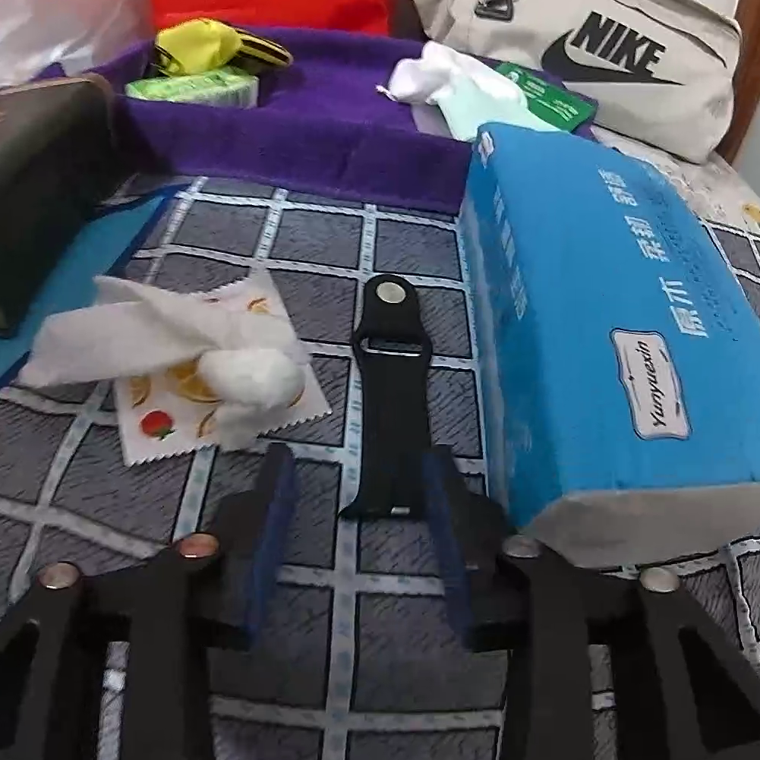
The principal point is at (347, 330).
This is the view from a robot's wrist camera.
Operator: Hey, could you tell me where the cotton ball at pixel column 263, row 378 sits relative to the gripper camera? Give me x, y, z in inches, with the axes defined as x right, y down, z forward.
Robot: (-1.0, 0.4, 4.8)
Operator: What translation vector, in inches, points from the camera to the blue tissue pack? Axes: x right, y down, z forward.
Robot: (2.2, 0.7, 3.1)
